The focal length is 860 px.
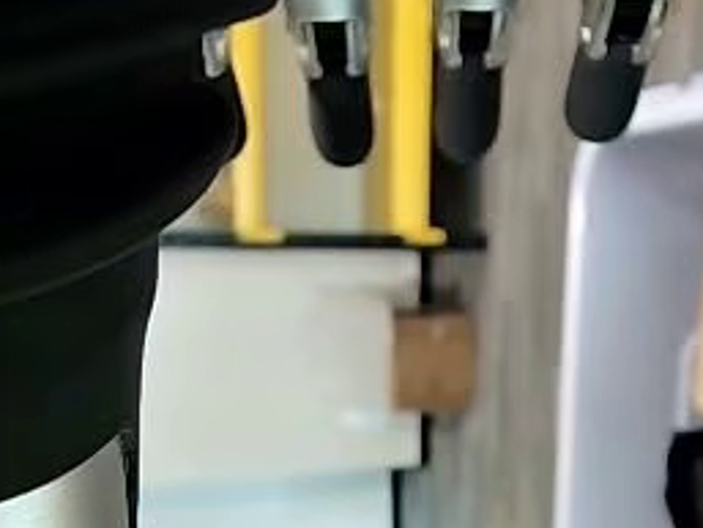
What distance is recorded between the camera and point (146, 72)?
0.060 m

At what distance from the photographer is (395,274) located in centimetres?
177.0

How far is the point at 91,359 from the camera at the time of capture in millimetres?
66

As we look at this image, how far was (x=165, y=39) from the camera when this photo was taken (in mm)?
59

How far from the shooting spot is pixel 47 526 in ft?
0.226

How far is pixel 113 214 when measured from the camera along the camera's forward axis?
0.059m
